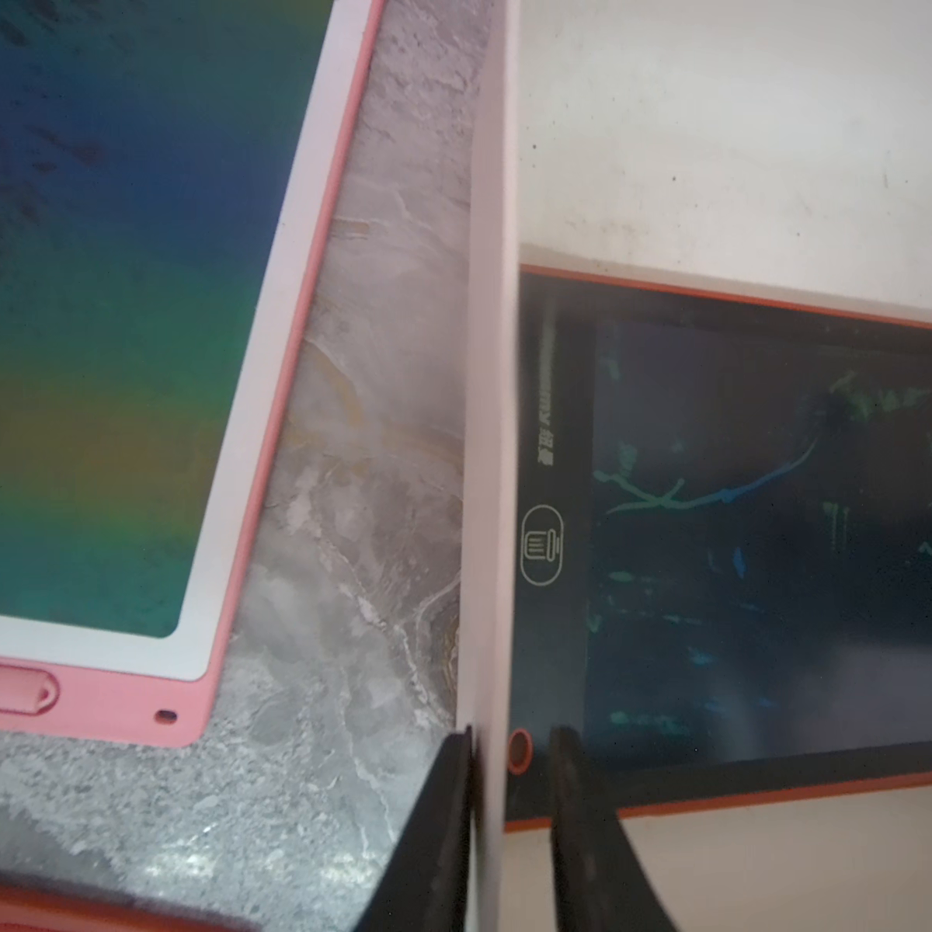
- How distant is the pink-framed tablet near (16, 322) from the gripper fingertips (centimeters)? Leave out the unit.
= 14.3
